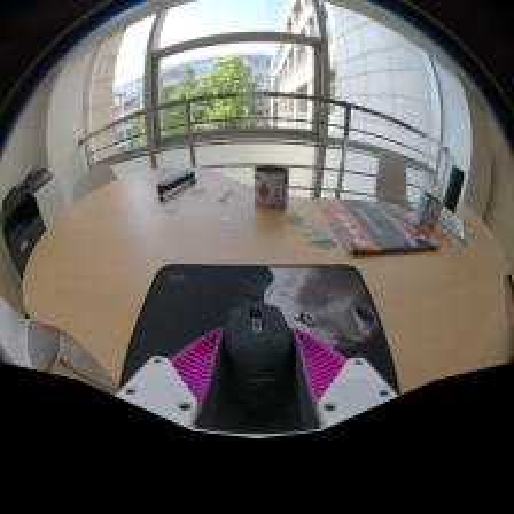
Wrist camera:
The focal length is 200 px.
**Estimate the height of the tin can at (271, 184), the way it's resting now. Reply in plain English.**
It's 8.3 centimetres tall.

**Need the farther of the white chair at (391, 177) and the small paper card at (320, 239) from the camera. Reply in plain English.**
The white chair sits farther back.

